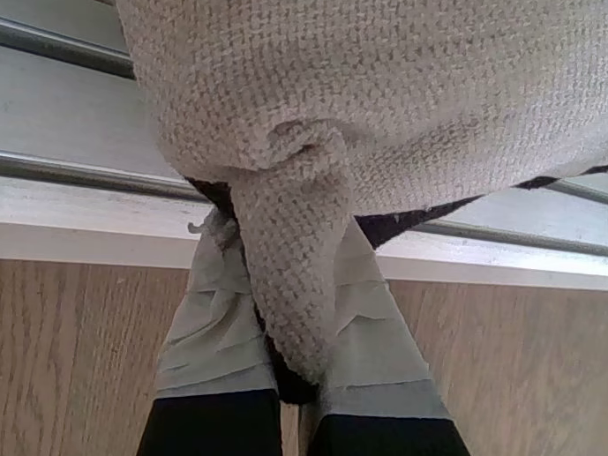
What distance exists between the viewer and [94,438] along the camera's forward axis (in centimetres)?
29.9

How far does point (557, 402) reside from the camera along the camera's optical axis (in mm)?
694

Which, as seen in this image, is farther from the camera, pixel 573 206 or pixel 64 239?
pixel 573 206

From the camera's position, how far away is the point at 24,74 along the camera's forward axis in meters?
0.188

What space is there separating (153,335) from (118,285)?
0.119 feet

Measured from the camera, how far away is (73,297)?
0.279m

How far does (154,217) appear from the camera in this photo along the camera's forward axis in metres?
0.233

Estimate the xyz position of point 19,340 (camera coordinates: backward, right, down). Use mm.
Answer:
(-264, -137, 54)

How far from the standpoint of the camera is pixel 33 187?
0.196 meters

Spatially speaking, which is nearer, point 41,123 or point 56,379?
point 41,123

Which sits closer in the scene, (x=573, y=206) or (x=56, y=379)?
(x=56, y=379)

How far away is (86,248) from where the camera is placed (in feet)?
0.709

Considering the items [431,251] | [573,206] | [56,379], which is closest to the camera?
[56,379]

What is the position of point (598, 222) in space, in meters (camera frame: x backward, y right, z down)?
(-0.521, 0.242, -0.004)

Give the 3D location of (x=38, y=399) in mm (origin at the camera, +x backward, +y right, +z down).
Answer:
(-274, -133, 86)

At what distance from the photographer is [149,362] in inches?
12.20

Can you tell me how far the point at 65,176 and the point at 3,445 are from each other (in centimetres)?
15.1

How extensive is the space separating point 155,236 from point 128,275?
7.4 centimetres

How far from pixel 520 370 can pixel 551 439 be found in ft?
0.465

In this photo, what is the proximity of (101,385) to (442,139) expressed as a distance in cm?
24.0

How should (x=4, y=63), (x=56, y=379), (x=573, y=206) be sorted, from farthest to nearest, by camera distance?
(x=573, y=206)
(x=56, y=379)
(x=4, y=63)

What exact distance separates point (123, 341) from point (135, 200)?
0.110 m

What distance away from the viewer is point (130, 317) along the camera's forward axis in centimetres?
30.3
